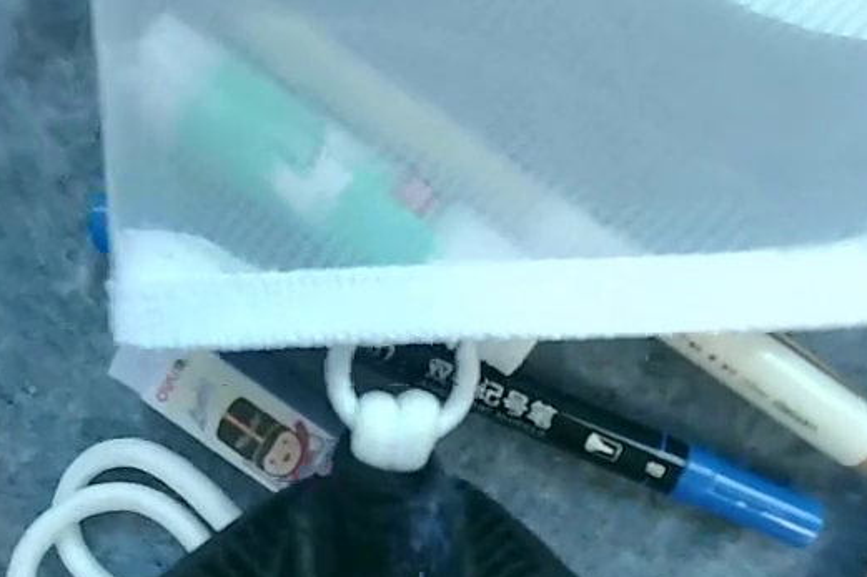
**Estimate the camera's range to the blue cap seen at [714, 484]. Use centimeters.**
12.8 centimeters.

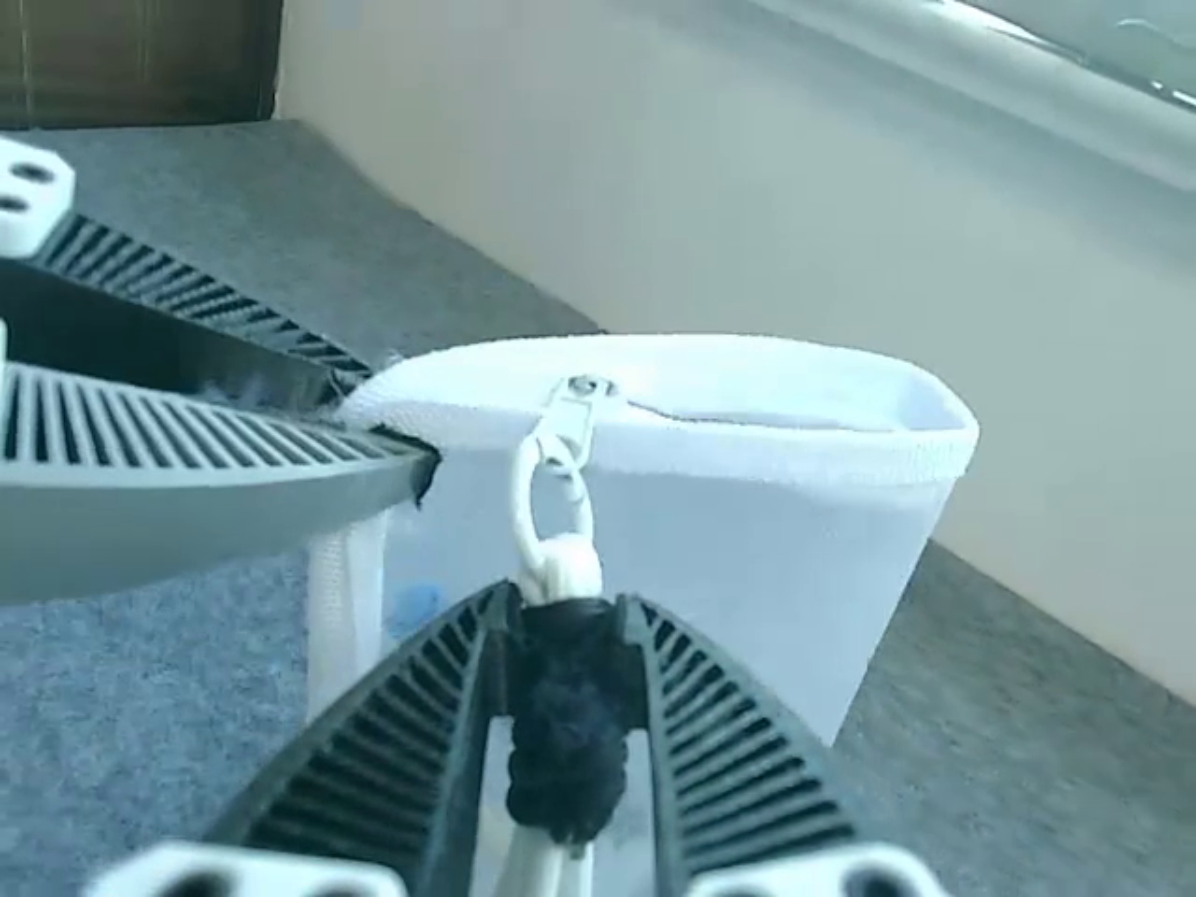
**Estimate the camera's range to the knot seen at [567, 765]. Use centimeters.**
11.3 centimeters.

